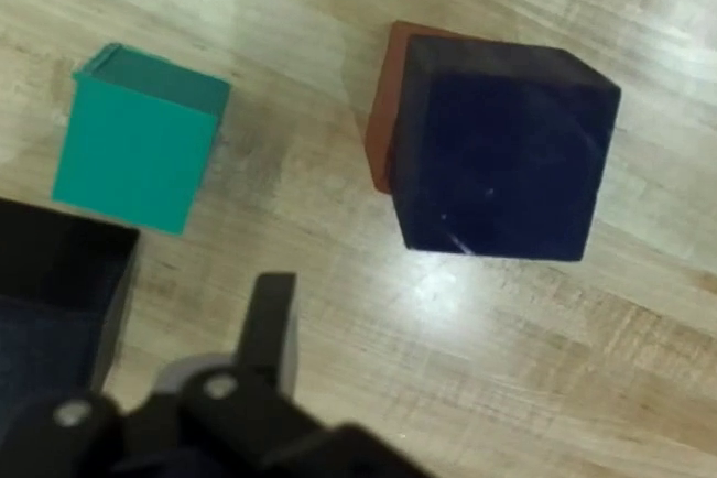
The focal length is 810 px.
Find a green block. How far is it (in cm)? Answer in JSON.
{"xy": [147, 106], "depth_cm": 25.2}
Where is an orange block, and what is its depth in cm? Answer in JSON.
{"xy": [382, 102], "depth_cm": 28.6}
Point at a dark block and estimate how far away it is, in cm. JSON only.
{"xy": [4, 290], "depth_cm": 25.2}
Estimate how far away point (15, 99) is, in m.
0.294
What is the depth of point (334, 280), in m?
0.330
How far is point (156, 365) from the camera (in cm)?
34.0
